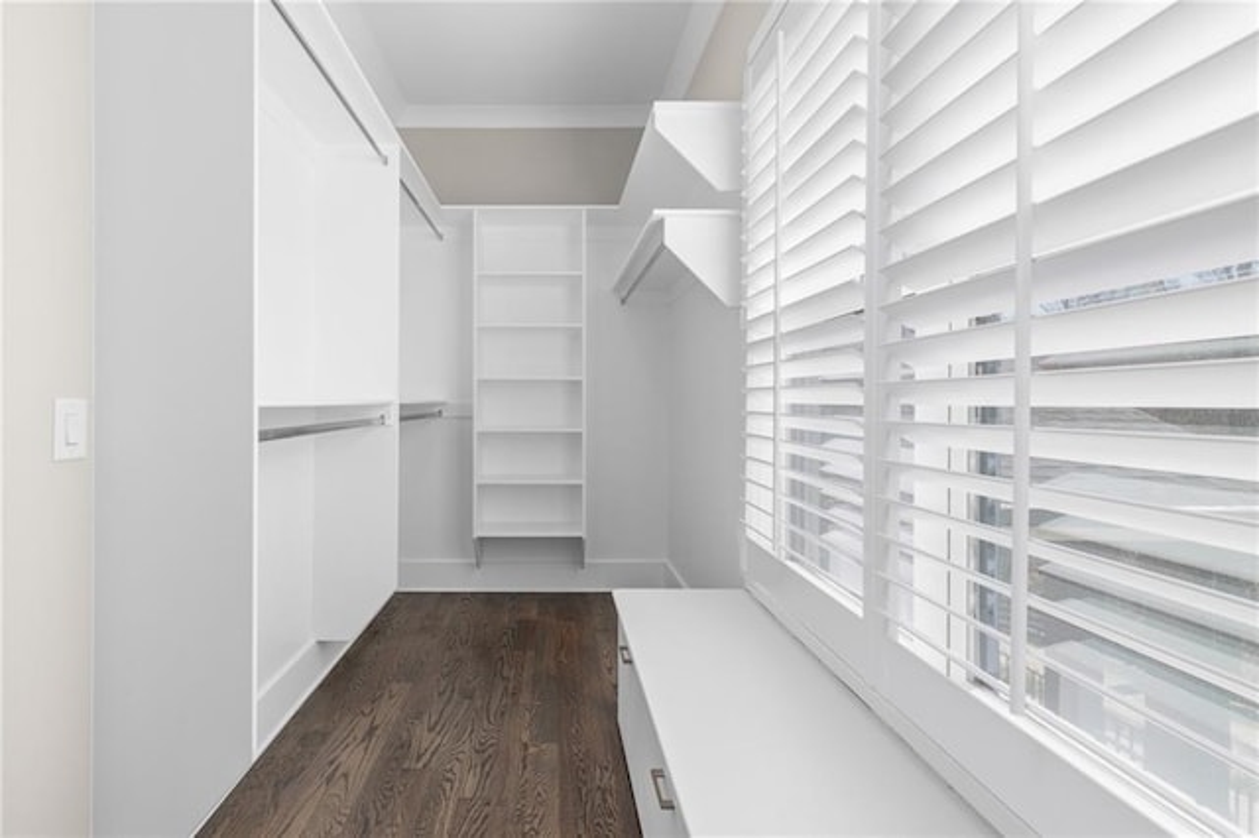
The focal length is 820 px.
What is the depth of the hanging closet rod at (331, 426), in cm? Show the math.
Edge pixels: (258, 436), (387, 419)
True size ~ 34.5 cm
Size in pixels = sqrt((387 - 258)**2 + (436 - 419)**2) = 130 px
Depth = focal length * true size / size in pixels = 820 * 34.5 / 130 = 217.6 cm
